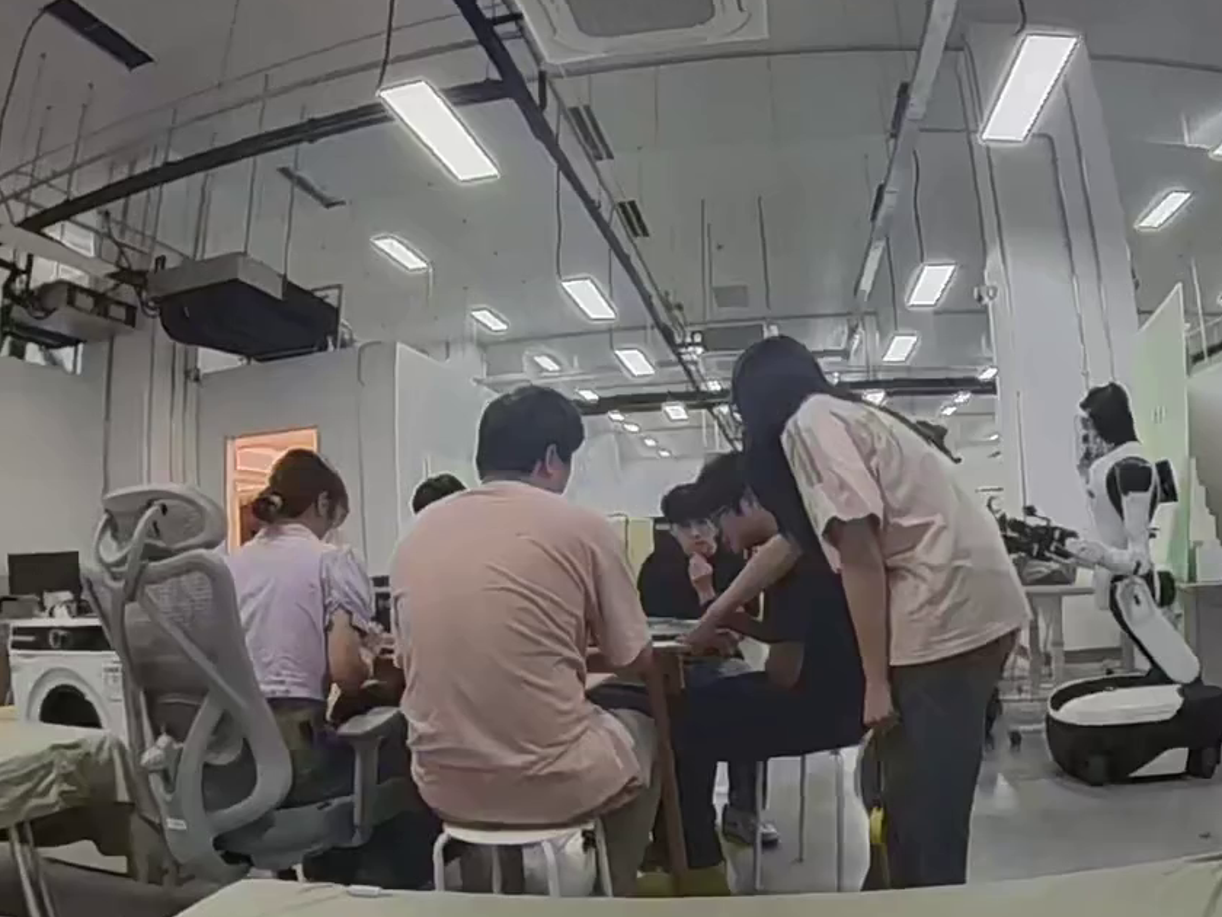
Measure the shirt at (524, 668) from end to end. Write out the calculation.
Real size ≈ 64.8 cm
Edges: (504, 480), (542, 823)
Apparent size = √((542 - 504)² + (823 - 480)²) = 345 px
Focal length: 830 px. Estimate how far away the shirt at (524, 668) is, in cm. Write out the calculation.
Depth = focal length · real size / apparent size = 830 · 64.8 / 345 = 155.9 cm
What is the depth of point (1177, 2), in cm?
382.2
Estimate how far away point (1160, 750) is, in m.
2.77
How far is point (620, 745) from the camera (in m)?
1.59
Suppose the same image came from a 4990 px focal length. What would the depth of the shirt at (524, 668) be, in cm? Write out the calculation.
Depth = focal length · real size / apparent size = 4990 · 64.8 / 345 = 937.3 cm
